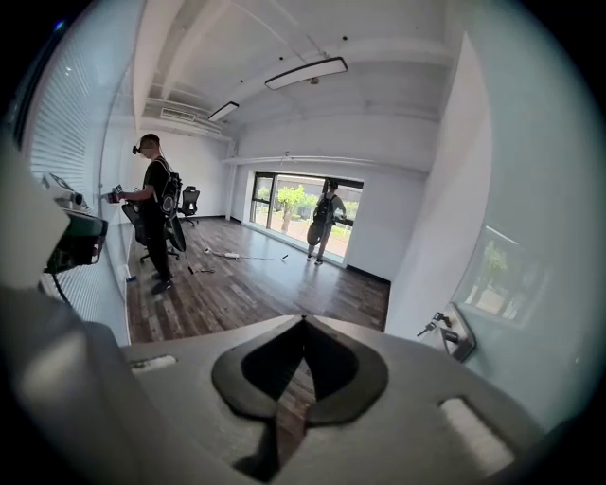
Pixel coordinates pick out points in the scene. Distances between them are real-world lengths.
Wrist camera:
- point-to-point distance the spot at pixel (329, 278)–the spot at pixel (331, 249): 0.97 metres.
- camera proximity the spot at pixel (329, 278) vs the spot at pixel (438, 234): The spot at pixel (438, 234).
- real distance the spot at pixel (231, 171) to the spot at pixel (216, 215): 1.63 metres.
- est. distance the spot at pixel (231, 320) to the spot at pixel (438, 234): 1.96 metres.
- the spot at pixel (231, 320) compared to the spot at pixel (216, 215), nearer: The spot at pixel (231, 320).
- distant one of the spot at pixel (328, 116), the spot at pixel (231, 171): The spot at pixel (231, 171).
